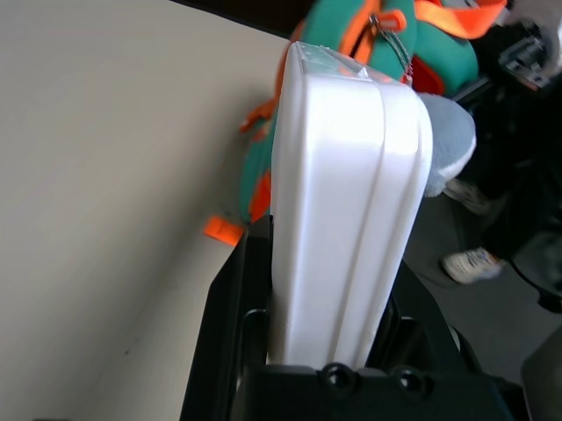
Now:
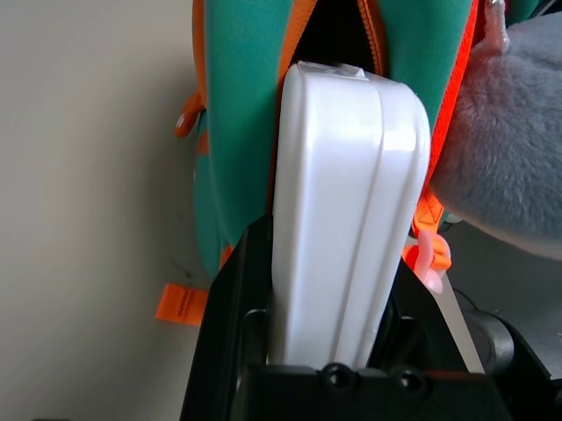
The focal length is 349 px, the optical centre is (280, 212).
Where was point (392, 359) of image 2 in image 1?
on the gripper
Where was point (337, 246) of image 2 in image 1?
moved
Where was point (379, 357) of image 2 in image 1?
on the gripper
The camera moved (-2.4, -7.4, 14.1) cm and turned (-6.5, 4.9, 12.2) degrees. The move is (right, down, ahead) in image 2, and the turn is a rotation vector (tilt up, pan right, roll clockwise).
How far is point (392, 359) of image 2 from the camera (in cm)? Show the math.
Match in image 1: it moves with the camera, so can't triangulate
Estimated depth ≈ 9.1 cm
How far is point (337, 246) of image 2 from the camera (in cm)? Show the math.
Match in image 1: it moved, so can't triangulate
Estimated depth ≈ 7.8 cm
